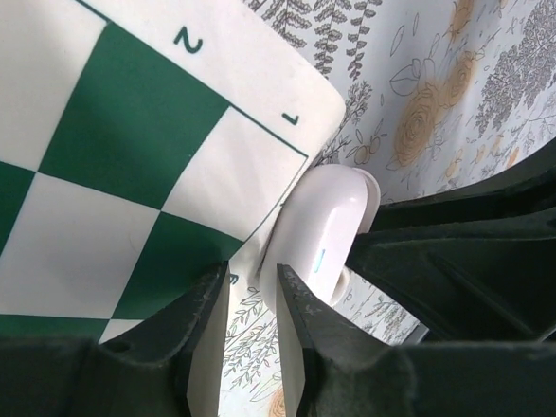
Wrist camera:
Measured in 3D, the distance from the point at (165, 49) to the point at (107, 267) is 6 centimetres.
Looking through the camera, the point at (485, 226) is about 16 centimetres away.
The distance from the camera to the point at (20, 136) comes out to 8 centimetres.
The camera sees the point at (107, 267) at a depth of 11 centimetres.
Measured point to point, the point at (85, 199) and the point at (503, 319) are 16 centimetres apart.
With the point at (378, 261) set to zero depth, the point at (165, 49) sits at -7 centimetres.
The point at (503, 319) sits 17 centimetres from the camera.
